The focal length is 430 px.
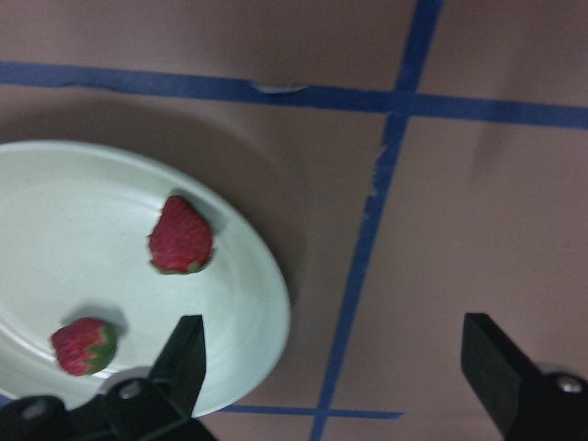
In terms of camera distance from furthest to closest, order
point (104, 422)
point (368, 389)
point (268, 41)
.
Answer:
point (368, 389)
point (268, 41)
point (104, 422)

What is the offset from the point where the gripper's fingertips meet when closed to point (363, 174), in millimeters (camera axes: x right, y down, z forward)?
(17, -60, 41)

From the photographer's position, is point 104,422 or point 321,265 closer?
point 104,422

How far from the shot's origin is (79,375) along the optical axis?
9.31 inches

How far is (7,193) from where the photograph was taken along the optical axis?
188 mm

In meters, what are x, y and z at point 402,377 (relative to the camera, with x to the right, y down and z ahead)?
(0.069, 0.106, 0.289)

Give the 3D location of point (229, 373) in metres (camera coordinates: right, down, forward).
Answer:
(-0.041, 0.088, 0.246)

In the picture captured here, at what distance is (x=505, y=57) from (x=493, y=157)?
0.045 metres

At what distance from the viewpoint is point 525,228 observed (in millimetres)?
220

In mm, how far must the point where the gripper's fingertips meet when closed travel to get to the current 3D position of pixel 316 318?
97

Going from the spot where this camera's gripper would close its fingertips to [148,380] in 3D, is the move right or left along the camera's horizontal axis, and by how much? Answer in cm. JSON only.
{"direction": "left", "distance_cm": 4.9}

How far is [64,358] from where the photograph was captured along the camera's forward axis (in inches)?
9.10

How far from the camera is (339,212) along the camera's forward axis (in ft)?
0.694

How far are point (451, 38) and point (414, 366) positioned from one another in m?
0.204

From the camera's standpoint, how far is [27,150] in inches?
6.41

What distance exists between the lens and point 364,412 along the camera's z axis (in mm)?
312

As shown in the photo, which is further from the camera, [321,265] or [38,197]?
[321,265]

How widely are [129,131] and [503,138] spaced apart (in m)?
0.164

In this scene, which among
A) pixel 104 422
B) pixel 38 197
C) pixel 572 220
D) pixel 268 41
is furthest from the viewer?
pixel 572 220

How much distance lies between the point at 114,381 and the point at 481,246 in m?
0.224

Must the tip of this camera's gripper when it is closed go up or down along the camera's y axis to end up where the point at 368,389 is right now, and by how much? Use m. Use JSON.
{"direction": "down", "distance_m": 0.078}

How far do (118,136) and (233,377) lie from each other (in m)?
0.146

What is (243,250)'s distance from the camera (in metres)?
0.212

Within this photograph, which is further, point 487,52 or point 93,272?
point 93,272

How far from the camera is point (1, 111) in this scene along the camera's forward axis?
17.8 centimetres

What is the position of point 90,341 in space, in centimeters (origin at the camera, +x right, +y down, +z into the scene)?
(-11.5, 6.7, 23.4)

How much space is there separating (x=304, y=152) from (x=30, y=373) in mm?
217
